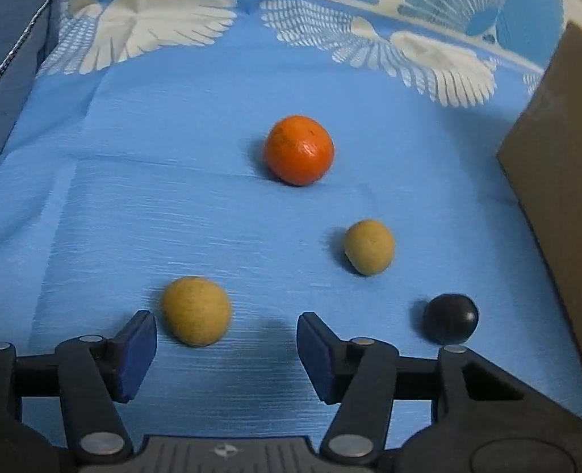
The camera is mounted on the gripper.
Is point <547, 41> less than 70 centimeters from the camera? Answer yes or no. yes
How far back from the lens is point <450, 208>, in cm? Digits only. 26.3
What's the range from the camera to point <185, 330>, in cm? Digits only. 15.7
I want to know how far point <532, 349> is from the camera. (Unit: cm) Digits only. 21.0
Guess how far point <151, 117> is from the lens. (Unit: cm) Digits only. 24.2
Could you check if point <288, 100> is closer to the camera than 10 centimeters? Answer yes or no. no
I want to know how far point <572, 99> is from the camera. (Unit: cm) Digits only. 23.5
